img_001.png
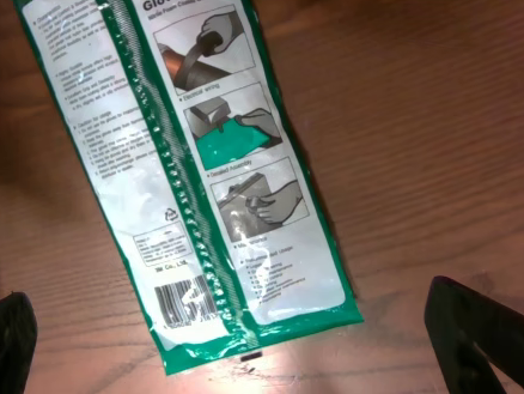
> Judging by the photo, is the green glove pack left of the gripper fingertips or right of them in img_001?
left
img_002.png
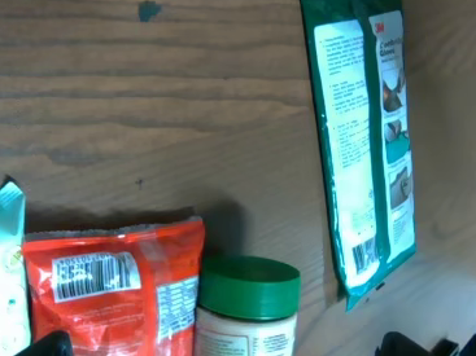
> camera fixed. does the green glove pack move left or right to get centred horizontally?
left
